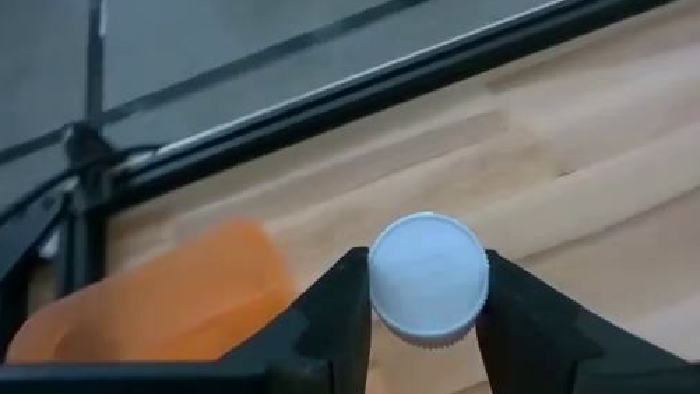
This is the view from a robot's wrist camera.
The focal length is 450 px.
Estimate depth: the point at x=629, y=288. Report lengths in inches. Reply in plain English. From the lens, the point at x=629, y=288 is about 8.7 inches away.
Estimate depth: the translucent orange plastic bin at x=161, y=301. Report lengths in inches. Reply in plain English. From the lens, the translucent orange plastic bin at x=161, y=301 is about 8.7 inches away.
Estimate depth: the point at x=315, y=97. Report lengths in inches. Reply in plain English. From the lens, the point at x=315, y=97 is about 12.2 inches away.
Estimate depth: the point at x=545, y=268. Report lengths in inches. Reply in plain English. From the lens, the point at x=545, y=268 is about 9.3 inches away.
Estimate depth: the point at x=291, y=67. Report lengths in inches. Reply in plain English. From the lens, the point at x=291, y=67 is about 60.8 inches away.
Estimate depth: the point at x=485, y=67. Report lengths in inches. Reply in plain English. From the lens, the point at x=485, y=67 is about 12.1 inches away.
